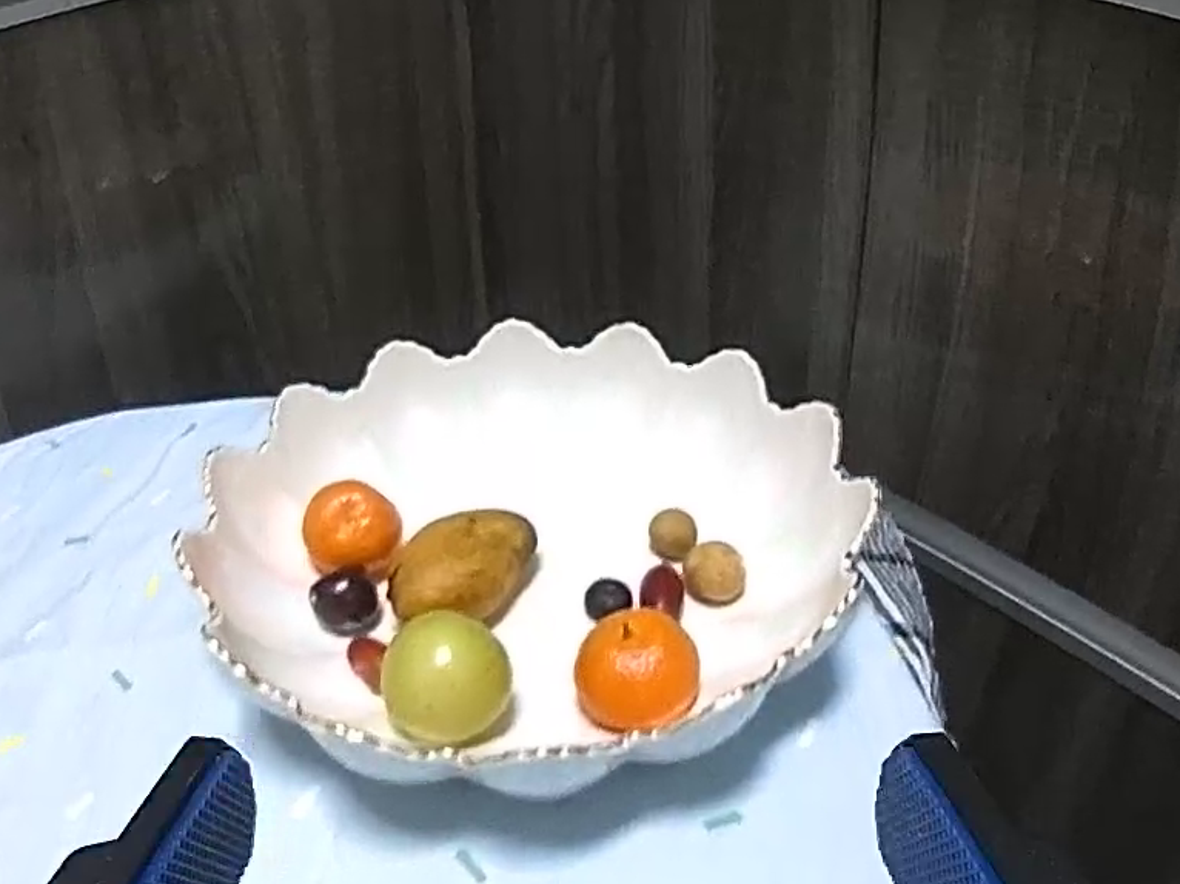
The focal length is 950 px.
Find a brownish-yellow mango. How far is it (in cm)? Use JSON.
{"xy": [462, 564], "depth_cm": 38.3}
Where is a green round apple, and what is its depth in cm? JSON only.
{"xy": [447, 676], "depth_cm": 32.8}
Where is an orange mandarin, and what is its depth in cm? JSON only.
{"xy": [636, 666], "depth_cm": 33.5}
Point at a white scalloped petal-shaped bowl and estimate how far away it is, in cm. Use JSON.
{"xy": [533, 413], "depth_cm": 49.2}
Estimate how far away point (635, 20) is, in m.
0.556
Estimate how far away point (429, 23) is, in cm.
68.0
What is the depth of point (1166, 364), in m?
0.376
